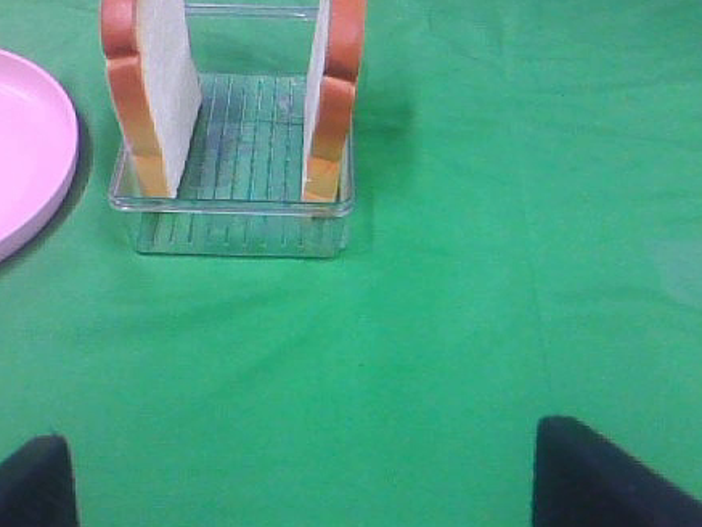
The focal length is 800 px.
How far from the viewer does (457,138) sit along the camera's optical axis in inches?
21.02

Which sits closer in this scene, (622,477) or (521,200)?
(622,477)

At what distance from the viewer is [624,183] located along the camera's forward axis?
1.685 feet

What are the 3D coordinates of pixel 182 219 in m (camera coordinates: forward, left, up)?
(0.433, 0.092, 0.024)

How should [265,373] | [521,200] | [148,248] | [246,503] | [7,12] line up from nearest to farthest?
[246,503] < [265,373] < [148,248] < [521,200] < [7,12]

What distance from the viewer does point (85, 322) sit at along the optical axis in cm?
42.0

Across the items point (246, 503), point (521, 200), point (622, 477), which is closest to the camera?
point (622, 477)

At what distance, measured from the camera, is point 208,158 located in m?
0.507

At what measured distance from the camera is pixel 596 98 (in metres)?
0.570

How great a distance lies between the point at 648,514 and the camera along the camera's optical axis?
0.091 m

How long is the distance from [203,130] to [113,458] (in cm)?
23.8

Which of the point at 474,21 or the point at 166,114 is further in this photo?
the point at 474,21

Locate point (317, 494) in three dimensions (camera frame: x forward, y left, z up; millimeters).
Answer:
(365, 15, -105)

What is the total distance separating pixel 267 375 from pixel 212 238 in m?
0.087

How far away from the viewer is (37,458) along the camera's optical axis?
0.337ft

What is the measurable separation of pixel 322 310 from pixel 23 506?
34.0cm

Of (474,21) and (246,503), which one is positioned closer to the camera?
(246,503)

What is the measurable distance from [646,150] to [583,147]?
0.039m

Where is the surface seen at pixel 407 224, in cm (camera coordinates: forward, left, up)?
(48.1, -3.3, 2.3)

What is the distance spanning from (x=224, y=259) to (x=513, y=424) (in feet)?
0.592

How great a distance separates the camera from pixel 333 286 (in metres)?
0.445

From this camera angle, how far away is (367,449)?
1.251ft

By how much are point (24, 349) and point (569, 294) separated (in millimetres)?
293
